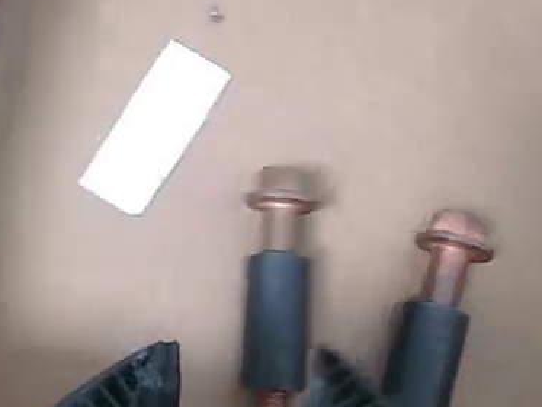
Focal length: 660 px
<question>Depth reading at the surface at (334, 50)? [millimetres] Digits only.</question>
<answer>207</answer>
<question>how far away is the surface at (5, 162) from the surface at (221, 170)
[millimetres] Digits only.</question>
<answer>62</answer>
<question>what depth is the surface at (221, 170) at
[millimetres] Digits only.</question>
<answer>191</answer>
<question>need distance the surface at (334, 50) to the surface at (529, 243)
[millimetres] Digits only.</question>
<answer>81</answer>
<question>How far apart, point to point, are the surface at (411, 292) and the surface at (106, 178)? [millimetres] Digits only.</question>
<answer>93</answer>
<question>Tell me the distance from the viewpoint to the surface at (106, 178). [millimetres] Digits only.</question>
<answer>186</answer>
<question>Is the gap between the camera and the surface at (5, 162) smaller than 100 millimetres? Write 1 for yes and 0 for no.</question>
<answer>0</answer>
